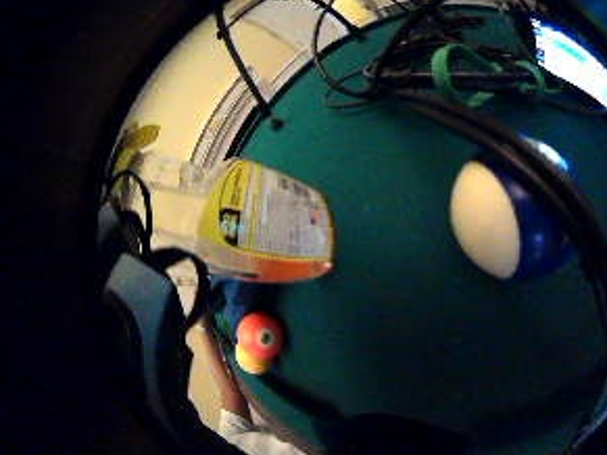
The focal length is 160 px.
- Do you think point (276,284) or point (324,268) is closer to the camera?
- Point (324,268).
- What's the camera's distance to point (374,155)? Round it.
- 13 cm.
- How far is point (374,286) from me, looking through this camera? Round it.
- 10 cm.
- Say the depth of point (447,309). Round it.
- 6 cm.
